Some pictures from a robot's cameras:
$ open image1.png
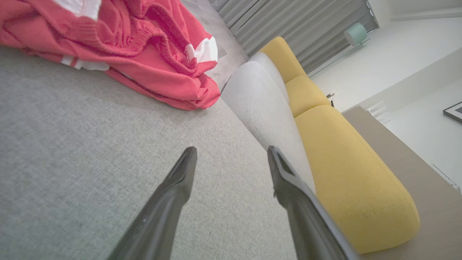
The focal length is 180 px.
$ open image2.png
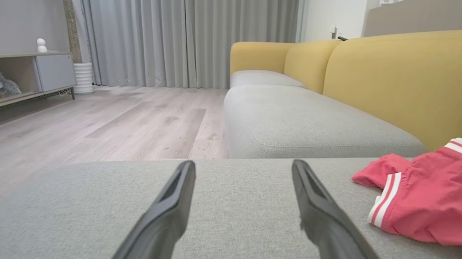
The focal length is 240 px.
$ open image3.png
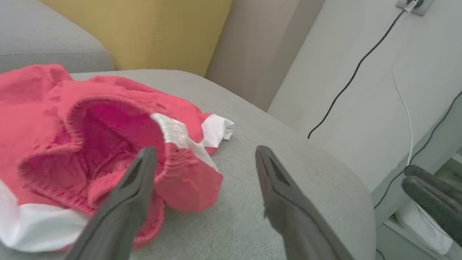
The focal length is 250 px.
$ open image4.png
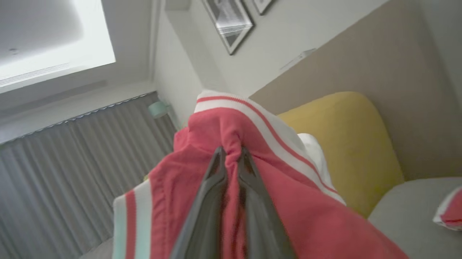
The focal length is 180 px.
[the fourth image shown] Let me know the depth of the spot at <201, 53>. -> 1.87 metres
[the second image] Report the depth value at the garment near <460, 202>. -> 0.23 metres
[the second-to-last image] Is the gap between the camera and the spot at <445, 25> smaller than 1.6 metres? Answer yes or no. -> yes
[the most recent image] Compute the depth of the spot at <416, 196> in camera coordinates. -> 0.44 metres
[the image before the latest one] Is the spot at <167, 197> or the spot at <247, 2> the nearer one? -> the spot at <167, 197>
